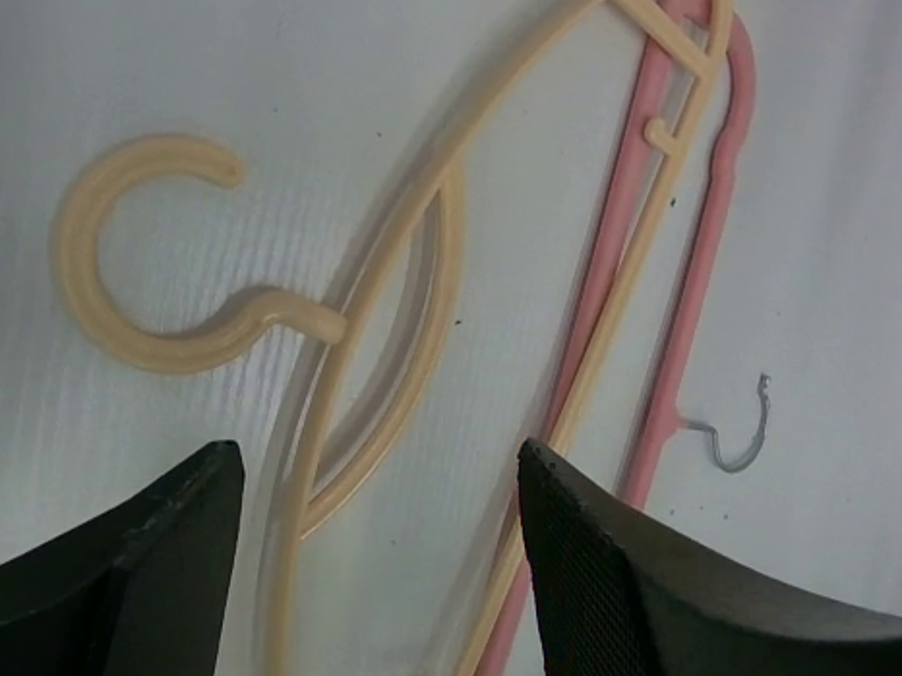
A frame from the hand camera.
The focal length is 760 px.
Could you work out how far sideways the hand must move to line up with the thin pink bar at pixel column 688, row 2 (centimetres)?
Estimate: 12.2 centimetres right.
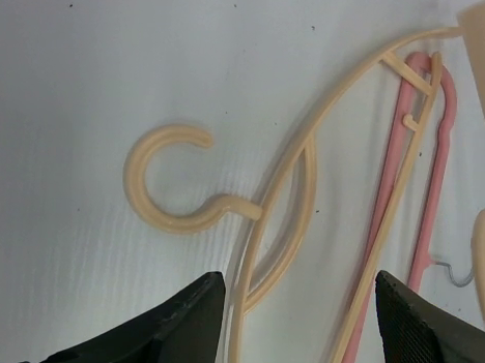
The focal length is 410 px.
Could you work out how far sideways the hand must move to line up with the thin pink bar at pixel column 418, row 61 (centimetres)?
Estimate: 10.0 centimetres right.
